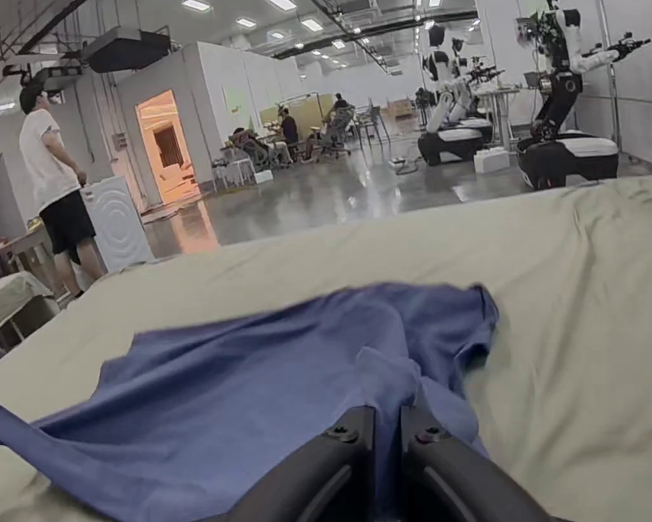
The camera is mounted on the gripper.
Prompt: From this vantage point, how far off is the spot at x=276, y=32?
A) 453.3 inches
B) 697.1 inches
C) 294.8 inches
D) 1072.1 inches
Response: C

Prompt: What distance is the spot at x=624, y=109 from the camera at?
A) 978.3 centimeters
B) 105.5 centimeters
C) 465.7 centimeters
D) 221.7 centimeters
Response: D

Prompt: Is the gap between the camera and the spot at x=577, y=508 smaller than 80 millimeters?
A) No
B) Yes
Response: A

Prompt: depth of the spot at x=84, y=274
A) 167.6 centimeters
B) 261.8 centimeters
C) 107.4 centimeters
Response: B

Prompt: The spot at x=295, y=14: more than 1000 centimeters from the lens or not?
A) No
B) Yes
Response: A

